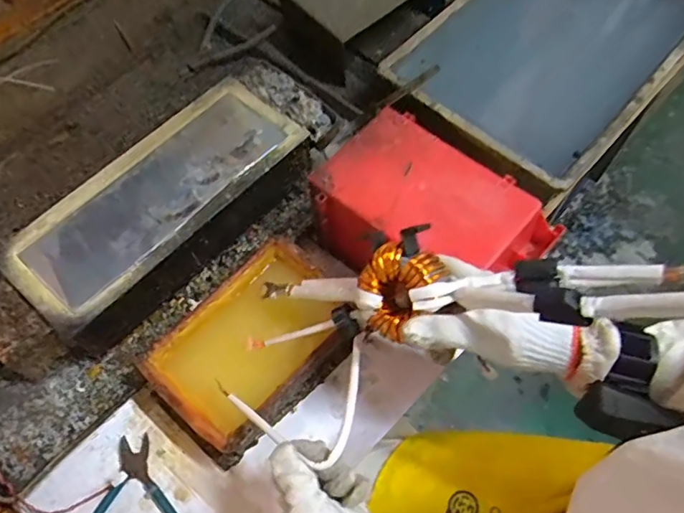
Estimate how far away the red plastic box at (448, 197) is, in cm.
56.2
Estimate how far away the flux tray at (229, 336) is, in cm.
55.1
